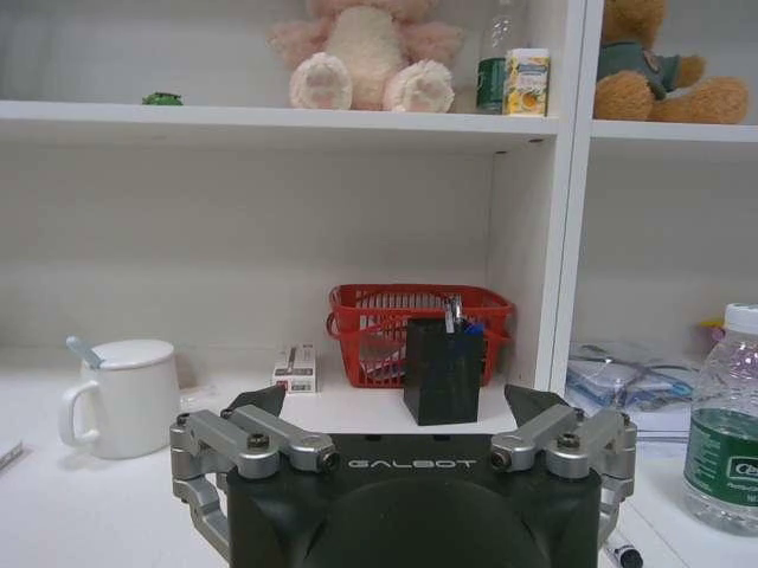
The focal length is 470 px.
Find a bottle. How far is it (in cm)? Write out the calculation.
Location: (726, 414)
Edge pixels: (720, 340), (720, 521)
Size in the image = 521 − 340 = 181 px
Physical size ≈ 14.1 cm
Distance from the camera = focal length × physical size / size in the image = 470 × 14.1 / 181 = 36.6 cm
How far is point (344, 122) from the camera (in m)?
0.495
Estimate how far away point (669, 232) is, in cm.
77.7
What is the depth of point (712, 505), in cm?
36.2
